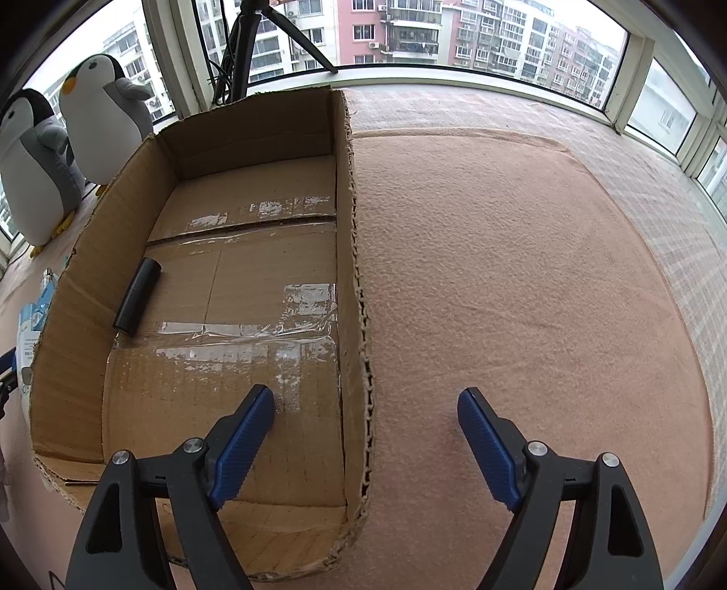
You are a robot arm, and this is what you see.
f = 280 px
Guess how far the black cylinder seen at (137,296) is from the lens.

The black cylinder seen at (137,296) sits about 12.3 cm away.

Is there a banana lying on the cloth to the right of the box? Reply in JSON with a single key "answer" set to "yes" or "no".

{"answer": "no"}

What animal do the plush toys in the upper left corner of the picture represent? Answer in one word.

Penguin

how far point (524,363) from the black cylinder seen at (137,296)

Somewhere around 20.3 cm.

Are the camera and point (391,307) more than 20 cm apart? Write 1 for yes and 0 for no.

0

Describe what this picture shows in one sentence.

A gripper with two blue-padded fingers is held over an open cardboard box containing a black cylinder, set on a pinkish cloth beside windows that look out on apartment buildings, with two plush penguins nearby.

